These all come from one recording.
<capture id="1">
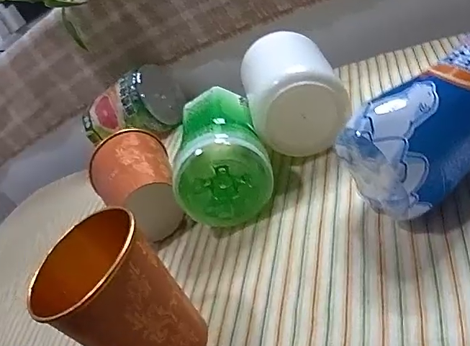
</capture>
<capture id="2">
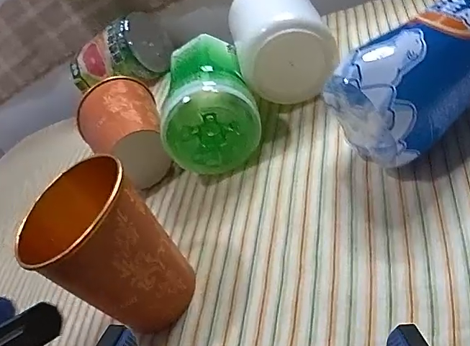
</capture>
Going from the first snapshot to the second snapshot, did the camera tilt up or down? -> down
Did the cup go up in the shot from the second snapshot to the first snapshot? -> no
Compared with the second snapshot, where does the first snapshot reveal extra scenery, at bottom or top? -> top
